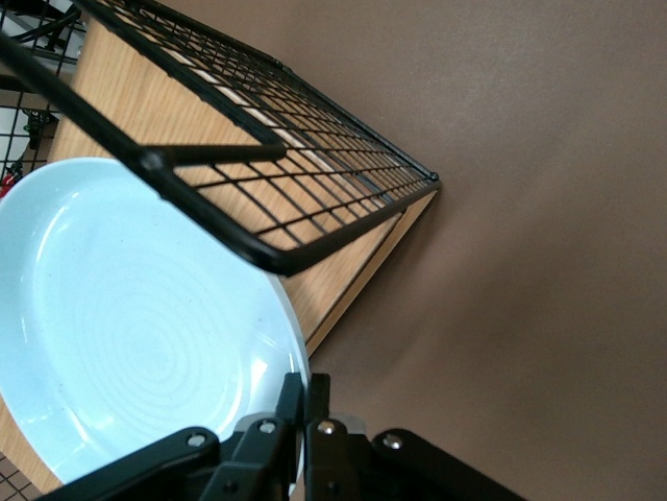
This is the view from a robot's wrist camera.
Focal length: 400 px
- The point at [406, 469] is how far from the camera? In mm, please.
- 100 millimetres
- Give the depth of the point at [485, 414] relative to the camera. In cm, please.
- 32.0 centimetres
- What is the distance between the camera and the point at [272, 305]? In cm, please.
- 16.1 centimetres
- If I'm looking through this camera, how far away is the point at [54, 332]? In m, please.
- 0.205 metres
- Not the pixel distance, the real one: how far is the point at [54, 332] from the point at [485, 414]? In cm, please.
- 30.1 centimetres
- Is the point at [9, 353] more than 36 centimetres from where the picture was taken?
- no
